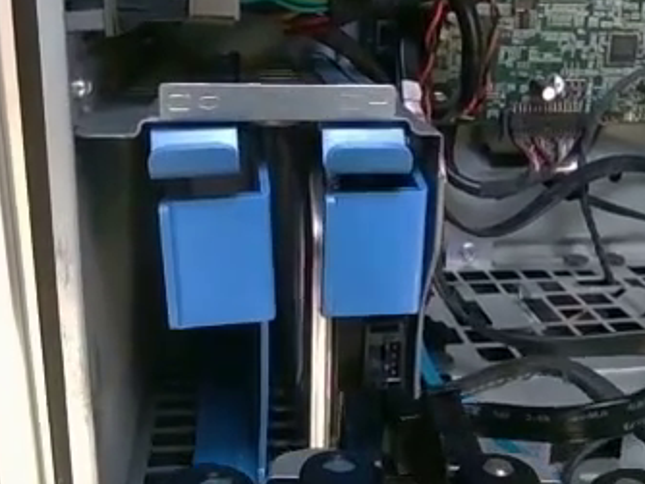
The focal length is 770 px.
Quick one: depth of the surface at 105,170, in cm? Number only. 14.6
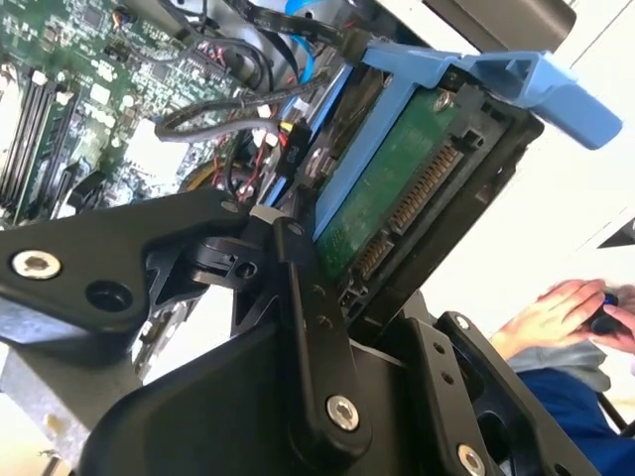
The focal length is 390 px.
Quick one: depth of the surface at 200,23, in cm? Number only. 30.4
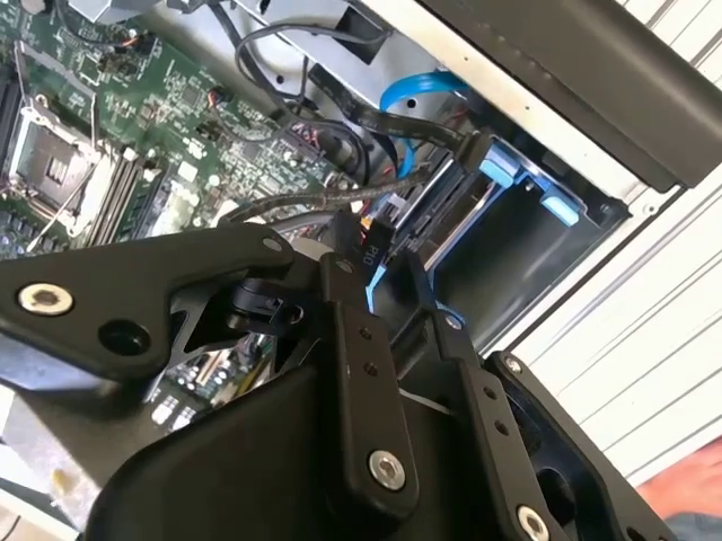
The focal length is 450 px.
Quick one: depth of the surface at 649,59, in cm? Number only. 14.9
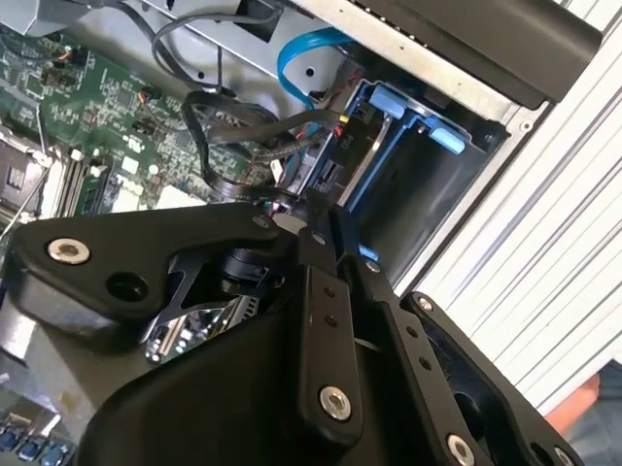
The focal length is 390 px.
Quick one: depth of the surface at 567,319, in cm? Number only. 37.5
